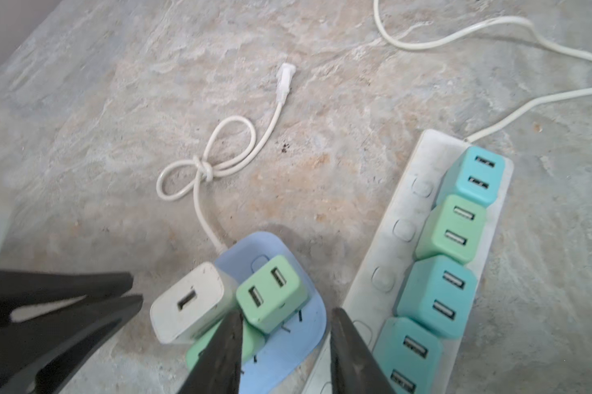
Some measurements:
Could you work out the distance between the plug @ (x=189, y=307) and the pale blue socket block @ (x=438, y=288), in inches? 5.9 in.
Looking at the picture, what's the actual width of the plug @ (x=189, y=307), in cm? 3.3 cm.
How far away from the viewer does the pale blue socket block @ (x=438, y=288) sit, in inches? 6.4 in.
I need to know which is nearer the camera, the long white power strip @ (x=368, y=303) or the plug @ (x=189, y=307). The plug.
